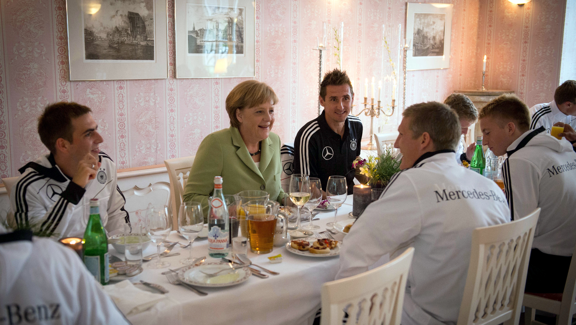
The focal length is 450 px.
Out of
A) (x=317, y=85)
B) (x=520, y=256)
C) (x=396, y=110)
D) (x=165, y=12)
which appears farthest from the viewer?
(x=396, y=110)

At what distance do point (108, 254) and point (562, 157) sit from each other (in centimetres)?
208

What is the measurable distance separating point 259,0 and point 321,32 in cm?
82

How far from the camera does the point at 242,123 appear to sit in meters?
2.58

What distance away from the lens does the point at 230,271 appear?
1.48m

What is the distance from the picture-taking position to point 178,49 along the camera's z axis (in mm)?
3551

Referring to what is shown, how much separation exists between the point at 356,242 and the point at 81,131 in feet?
4.27

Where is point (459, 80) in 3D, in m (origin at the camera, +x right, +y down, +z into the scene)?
(2.37, -1.13, 6.21)

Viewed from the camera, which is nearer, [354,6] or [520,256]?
[520,256]

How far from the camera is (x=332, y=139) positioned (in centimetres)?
308

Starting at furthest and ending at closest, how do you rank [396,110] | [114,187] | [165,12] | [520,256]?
1. [396,110]
2. [165,12]
3. [114,187]
4. [520,256]

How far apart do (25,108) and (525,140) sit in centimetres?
298

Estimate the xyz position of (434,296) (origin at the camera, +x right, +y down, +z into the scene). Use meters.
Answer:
(0.53, 0.49, 1.63)

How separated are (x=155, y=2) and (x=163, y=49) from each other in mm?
345

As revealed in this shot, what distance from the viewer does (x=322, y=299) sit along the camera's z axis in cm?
108

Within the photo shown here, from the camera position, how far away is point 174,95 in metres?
3.61

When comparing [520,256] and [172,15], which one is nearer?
[520,256]

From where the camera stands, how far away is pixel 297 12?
14.1ft

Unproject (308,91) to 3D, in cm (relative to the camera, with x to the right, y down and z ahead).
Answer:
(20, -72, 455)

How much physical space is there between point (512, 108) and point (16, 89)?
296 cm

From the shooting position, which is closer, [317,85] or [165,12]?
[165,12]

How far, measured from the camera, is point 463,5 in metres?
5.96

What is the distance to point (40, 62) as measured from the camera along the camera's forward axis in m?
2.94
